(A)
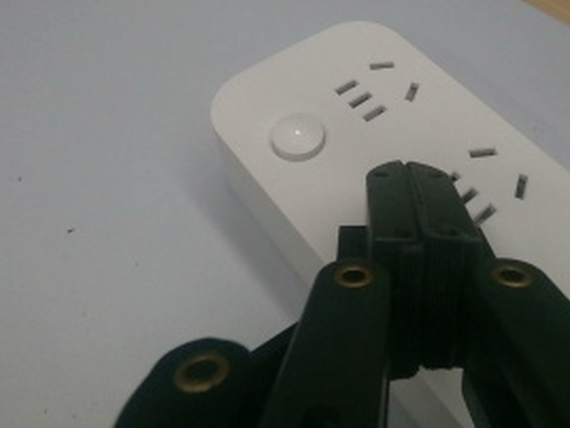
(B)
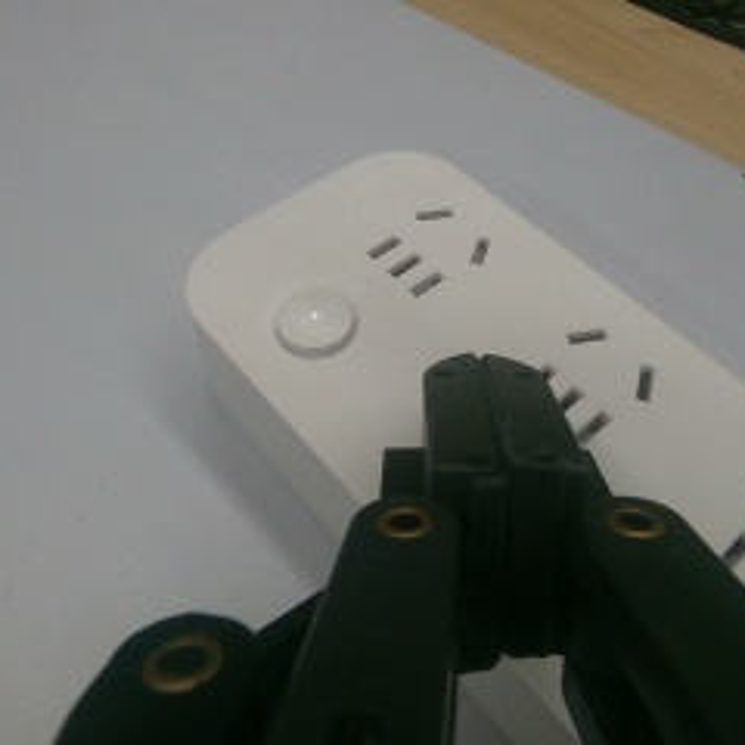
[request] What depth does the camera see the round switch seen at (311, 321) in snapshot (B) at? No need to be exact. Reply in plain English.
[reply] The depth is 13 centimeters.
